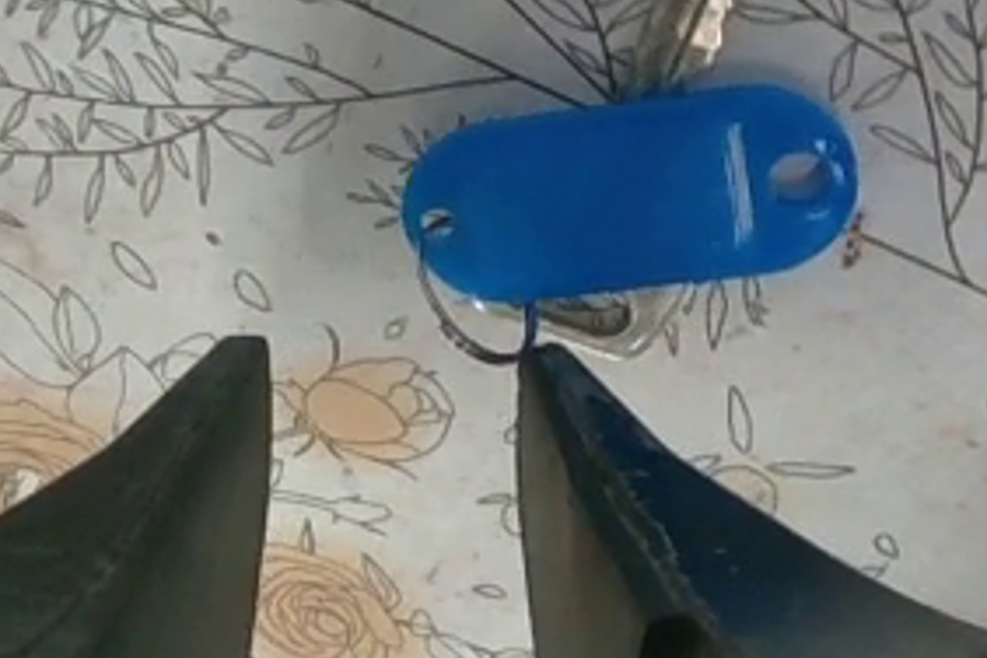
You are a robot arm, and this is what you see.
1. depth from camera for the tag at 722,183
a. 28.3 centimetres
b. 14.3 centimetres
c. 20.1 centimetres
b.
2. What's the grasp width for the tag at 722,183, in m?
0.020 metres
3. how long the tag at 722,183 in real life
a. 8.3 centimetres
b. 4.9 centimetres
b.
